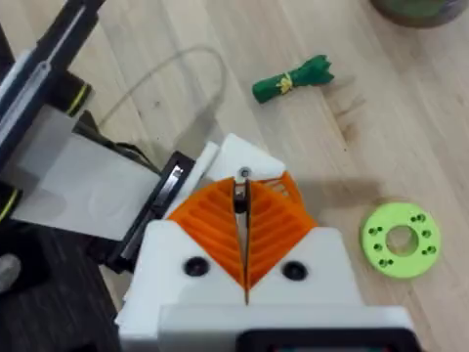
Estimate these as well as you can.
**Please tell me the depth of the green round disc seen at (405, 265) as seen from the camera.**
approx. 41 cm

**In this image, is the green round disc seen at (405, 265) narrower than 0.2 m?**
yes

